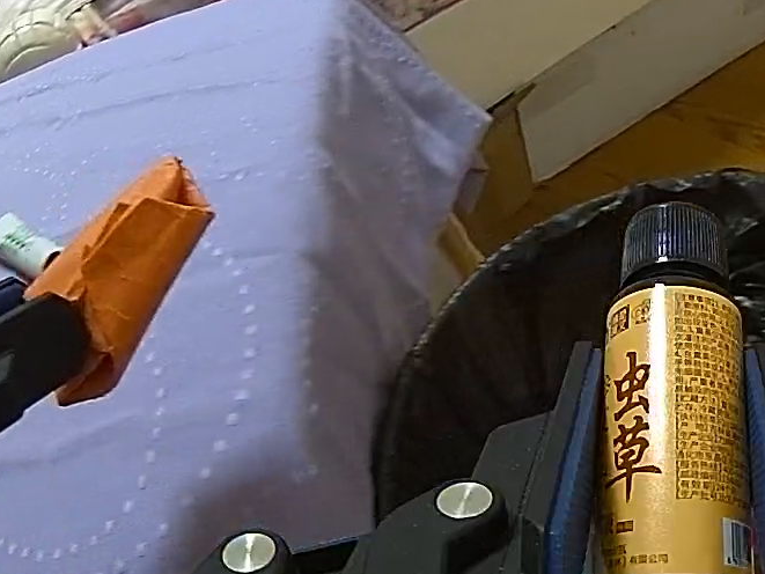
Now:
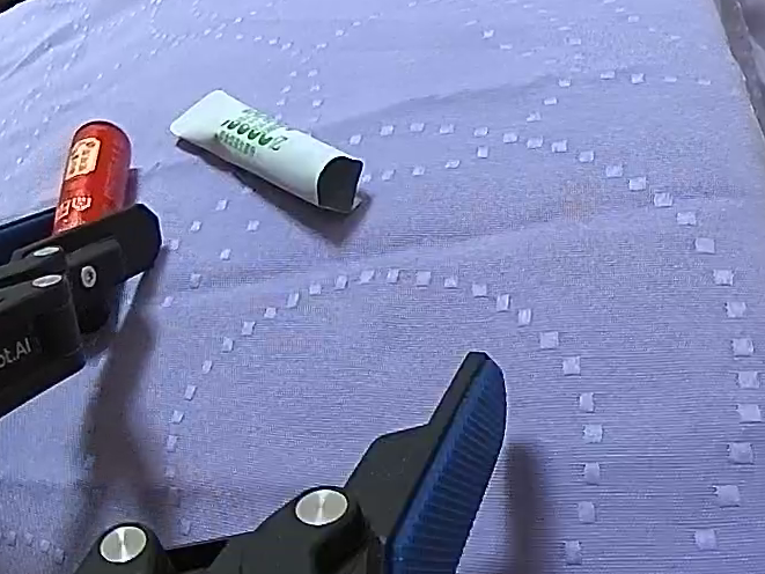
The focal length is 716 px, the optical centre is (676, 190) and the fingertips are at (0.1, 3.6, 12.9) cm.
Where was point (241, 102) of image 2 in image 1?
[20, 220]
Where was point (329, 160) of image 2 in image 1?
[49, 256]
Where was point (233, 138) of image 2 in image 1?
[8, 245]
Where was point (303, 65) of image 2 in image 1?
[61, 188]
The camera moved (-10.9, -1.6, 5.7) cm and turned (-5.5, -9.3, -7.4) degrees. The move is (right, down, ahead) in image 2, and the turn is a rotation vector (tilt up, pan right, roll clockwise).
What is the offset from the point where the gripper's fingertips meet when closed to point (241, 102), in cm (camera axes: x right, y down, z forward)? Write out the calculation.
In image 1: (20, 220)
Lens distortion: too large to triangulate
Estimated depth ≈ 20.8 cm
Right of the camera ≈ -14.7 cm
Down from the camera ≈ -3.0 cm
Offset = (right, down, depth) - fingertips = (-14.7, -3.0, 20.8) - (0.1, 3.6, 12.9) = (-14.8, -6.6, 7.9) cm
Is that point where the fingertips would close? no
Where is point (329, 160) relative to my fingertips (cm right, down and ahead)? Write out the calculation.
In image 1: (49, 256)
Lens distortion: too large to triangulate
Estimated depth ≈ 16.1 cm
Right of the camera ≈ -8.5 cm
Down from the camera ≈ -0.7 cm
Offset = (right, down, depth) - fingertips = (-8.5, -0.7, 16.1) - (0.1, 3.6, 12.9) = (-8.6, -4.3, 3.2) cm
Is that point where the fingertips would close? no
